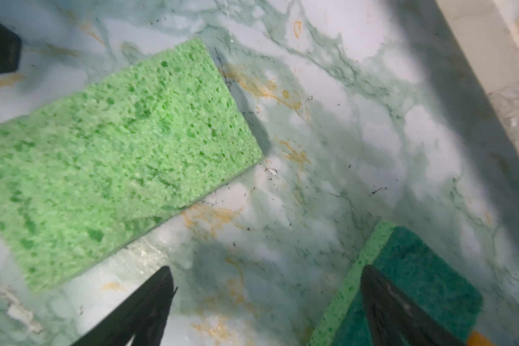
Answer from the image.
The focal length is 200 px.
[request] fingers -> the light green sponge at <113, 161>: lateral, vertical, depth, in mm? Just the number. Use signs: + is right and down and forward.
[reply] -71, -45, 23
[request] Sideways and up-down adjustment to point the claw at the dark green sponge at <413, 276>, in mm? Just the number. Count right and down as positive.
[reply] 82, 16
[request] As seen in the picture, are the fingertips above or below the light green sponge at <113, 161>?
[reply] below
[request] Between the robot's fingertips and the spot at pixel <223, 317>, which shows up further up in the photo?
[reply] the robot's fingertips
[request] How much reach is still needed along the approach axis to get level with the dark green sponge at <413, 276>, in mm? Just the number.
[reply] 10
